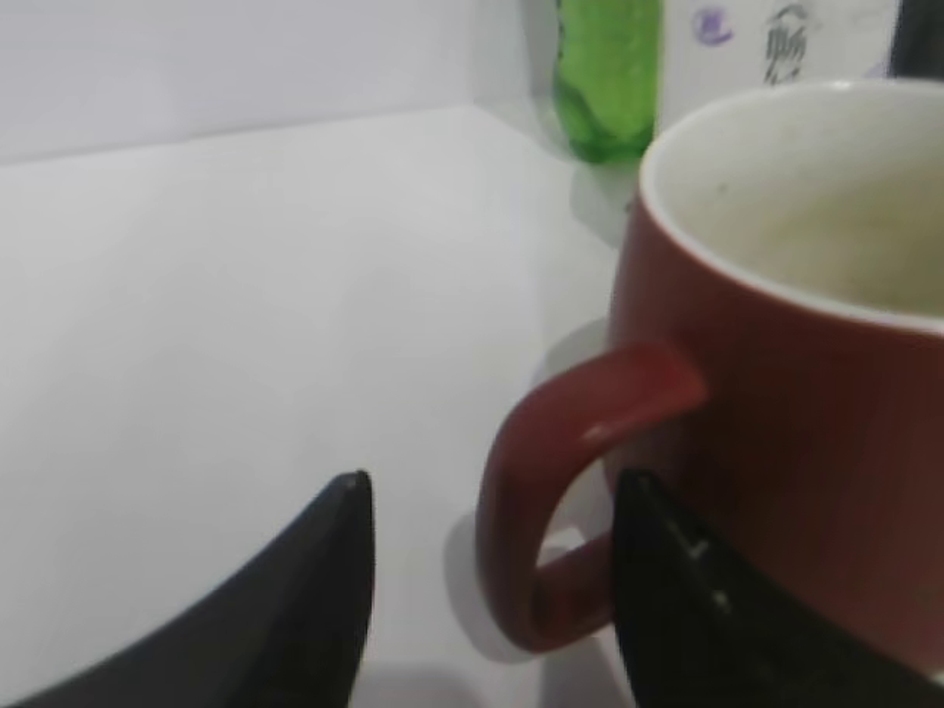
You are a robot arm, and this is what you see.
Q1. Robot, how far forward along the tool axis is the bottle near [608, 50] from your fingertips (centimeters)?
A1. 19.0 centimeters

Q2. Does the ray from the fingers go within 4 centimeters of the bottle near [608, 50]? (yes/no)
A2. No

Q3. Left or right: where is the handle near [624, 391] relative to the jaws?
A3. Right

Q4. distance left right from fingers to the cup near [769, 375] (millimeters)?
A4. 36 millimeters right

